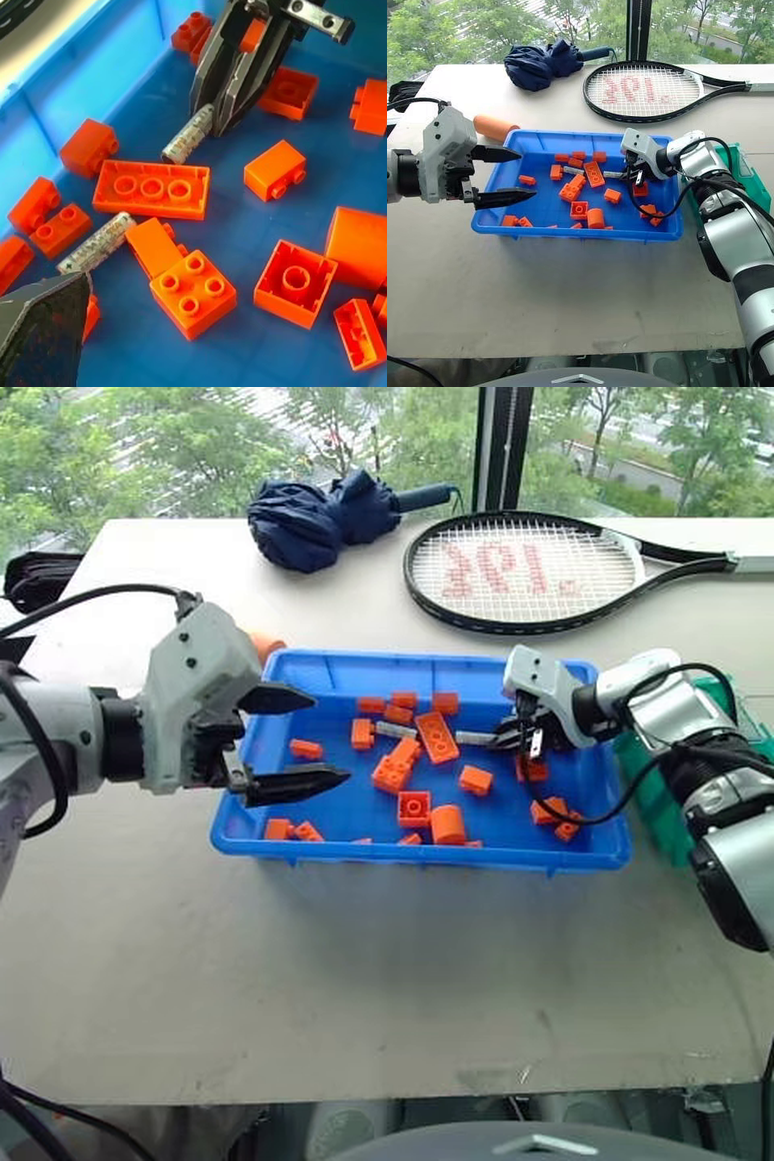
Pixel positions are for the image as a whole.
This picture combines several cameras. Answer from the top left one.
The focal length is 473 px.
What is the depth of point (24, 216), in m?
0.239
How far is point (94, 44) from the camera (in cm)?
25.4
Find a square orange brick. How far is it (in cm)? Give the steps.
Position in the image: (193, 292)
Opposite edges: (173, 267), (216, 320)
Apparent size = √((216 - 173)² + (320 - 267)²) = 68 px
Real size ≈ 3.2 cm
Depth = focal length · real size / apparent size = 473 · 3.2 / 68 = 22.3 cm
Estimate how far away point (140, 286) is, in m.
0.230
